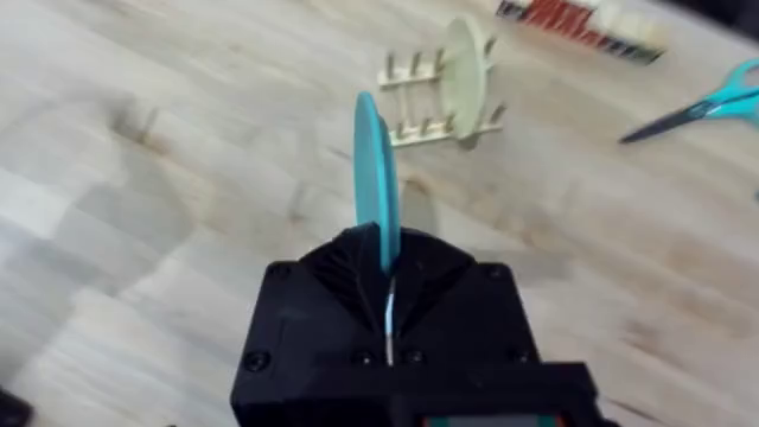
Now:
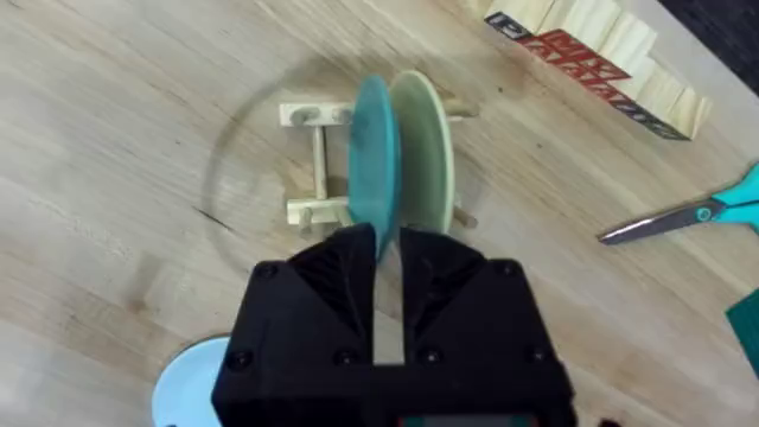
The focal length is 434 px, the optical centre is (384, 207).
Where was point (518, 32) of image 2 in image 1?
[519, 12]
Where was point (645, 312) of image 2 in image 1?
[678, 199]
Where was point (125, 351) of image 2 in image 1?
[287, 245]
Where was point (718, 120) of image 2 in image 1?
[685, 49]
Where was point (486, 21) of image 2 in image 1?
[498, 15]
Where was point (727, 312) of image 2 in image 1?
[756, 195]
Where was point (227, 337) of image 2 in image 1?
hidden
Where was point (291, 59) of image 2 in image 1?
[382, 50]
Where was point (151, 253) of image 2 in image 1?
[304, 175]
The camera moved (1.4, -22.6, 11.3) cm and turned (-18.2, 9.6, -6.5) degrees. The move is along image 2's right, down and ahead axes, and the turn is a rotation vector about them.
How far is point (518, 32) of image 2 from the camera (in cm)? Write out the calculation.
In image 1: (519, 12)
Lens distortion: small
With the camera's turn undone = (519, 12) rotated by (18.2, -9.6, 6.5) degrees = (496, -156)
Shift in y = -156 − 32 = -188 px
Pixels from centre = -156 − 207 = -363 px
Depth = (focal length × move down − pixels from centre × move ahead) ÷ shift = (434 × (-22.6) − (-363) × 11.3) ÷ (-188) = (-9808.4 − (-4101.9)) ÷ (-188) = -5706.5 ÷ (-188) = 30.4 cm
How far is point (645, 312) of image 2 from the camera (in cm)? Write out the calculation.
In image 1: (678, 199)
Lens distortion: small
With the camera's turn undone = (678, 199) rotated by (18.2, -9.6, 6.5) degrees = (598, 92)
Shift in y = 92 − 312 = -220 px
Pixels from centre = 92 − 207 = -115 px
Depth = (focal length × move down − pixels from centre × move ahead) ÷ shift = (434 × (-22.6) − (-115) × 11.3) ÷ (-220) = (-9808.4 − (-1299.5)) ÷ (-220) = -8508.9 ÷ (-220) = 38.7 cm
